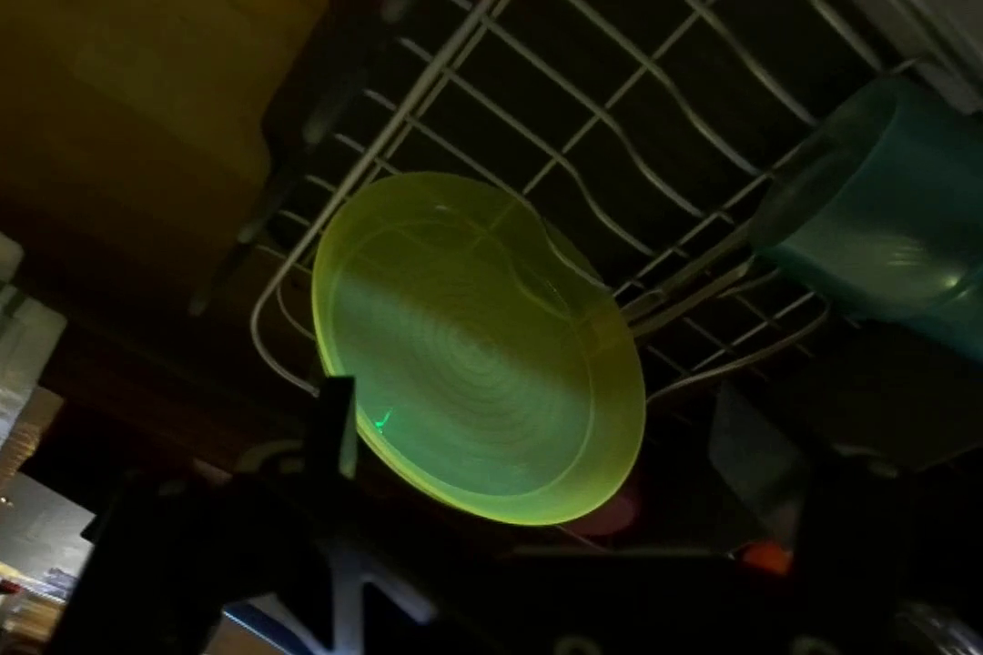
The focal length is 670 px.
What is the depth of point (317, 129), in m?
0.288
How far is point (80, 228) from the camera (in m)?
0.474
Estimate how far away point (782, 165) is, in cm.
31.4
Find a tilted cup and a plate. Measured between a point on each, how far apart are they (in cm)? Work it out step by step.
Tilted cup: pixel (882, 219), depth ~ 26.2 cm
Plate: pixel (472, 355), depth ~ 32.8 cm
Offset across the image ~ 16.3 cm
Depth offset = 32.8 - 26.2 = 6.6 cm
Distance = sqrt(offset across the image**2 + depth offset**2) = sqrt(16.3**2 + 6.6**2) = 17.6 cm
